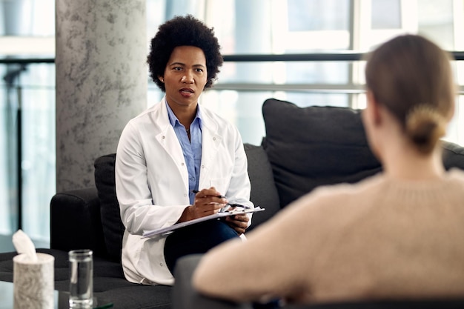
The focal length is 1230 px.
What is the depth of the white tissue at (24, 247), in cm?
321.8
